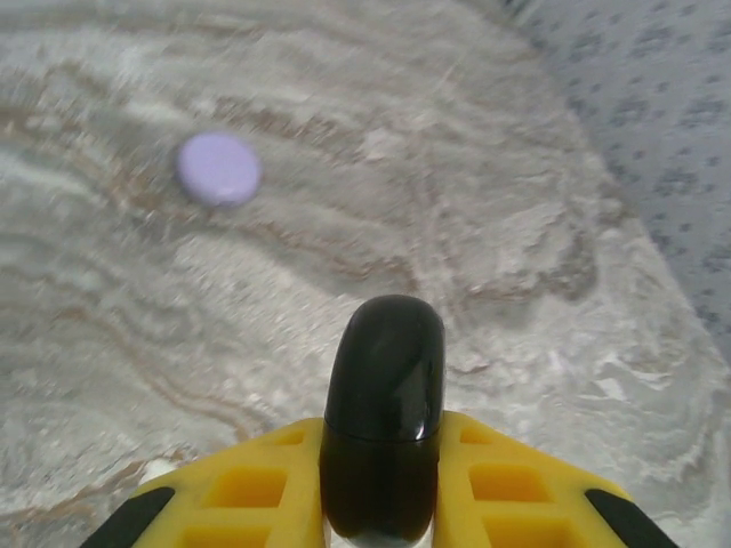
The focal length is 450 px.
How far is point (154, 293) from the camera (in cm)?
24.0
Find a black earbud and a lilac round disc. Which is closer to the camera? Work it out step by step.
Black earbud: pixel (379, 451), depth ≈ 6.7 cm
Lilac round disc: pixel (219, 168), depth ≈ 26.9 cm
Compare the depths: 6.7 < 26.9
Closer to the camera: black earbud
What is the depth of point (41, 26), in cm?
27.1
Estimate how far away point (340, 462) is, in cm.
6.8
